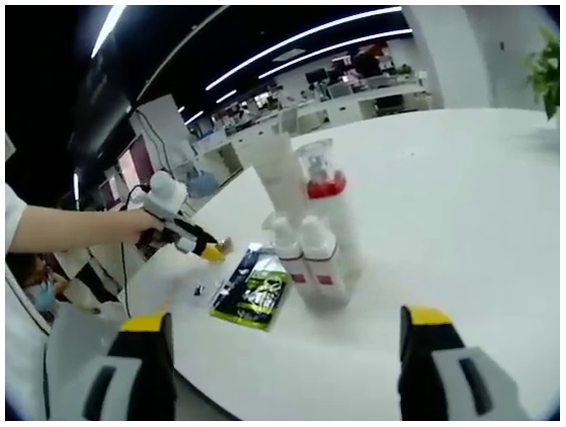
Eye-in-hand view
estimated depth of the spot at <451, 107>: 64 in
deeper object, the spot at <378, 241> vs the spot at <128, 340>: the spot at <378, 241>
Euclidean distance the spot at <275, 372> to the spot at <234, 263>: 9 in
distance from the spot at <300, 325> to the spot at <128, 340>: 8 in
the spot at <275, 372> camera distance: 7 in
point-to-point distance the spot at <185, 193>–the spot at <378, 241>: 13 in
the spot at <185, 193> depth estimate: 14 in
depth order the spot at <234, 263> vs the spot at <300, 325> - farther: the spot at <234, 263>
